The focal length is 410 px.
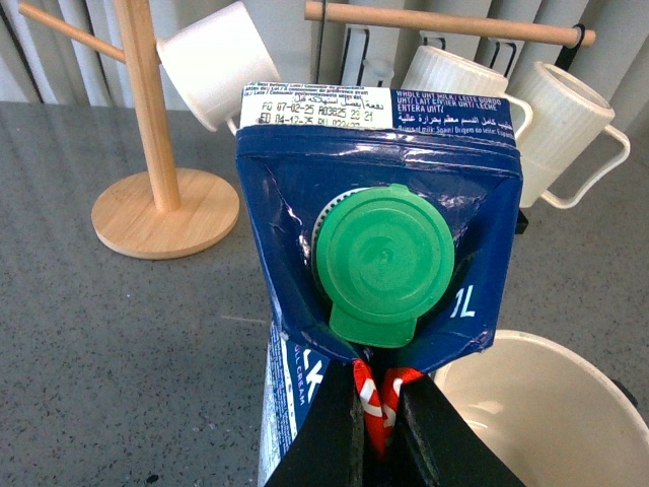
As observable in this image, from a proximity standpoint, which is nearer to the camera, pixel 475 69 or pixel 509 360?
pixel 509 360

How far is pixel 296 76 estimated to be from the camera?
0.521 m

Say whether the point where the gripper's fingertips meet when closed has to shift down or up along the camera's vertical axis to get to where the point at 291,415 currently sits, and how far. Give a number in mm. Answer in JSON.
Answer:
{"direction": "down", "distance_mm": 19}

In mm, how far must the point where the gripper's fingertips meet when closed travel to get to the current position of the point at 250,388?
181

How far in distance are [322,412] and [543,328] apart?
31.5cm

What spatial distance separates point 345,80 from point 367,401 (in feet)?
1.570

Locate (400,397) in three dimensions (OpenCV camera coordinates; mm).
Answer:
(14, 27, 73)

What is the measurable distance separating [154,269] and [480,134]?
29.6 cm

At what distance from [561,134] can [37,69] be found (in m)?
0.585

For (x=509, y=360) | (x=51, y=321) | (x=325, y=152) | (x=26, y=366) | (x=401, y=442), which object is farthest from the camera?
(x=51, y=321)

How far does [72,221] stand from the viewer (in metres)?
0.363

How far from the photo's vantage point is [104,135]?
48.7 cm

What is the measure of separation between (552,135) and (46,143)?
20.36 inches

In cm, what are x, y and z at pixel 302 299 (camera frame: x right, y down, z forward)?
(-0.5, 1.0, 8.4)

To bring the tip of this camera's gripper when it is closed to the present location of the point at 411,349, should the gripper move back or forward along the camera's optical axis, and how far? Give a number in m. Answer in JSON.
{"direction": "back", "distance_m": 0.019}

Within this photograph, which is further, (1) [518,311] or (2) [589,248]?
(2) [589,248]

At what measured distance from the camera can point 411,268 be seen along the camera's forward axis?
0.275ft

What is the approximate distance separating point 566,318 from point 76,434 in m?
0.365

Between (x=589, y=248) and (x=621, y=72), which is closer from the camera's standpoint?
(x=589, y=248)

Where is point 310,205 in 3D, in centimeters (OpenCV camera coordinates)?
(-0.3, -1.0, 9.0)

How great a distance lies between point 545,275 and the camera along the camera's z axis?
0.378 m

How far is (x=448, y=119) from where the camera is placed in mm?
96

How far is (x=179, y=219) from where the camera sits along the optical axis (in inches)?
14.13

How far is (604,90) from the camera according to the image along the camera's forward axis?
1.898 ft

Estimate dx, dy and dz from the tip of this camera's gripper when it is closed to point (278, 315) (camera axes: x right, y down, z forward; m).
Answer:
(-0.018, -0.008, -0.019)

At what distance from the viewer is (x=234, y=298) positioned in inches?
12.42

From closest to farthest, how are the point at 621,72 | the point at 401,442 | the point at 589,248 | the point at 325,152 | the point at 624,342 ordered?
1. the point at 401,442
2. the point at 325,152
3. the point at 624,342
4. the point at 589,248
5. the point at 621,72
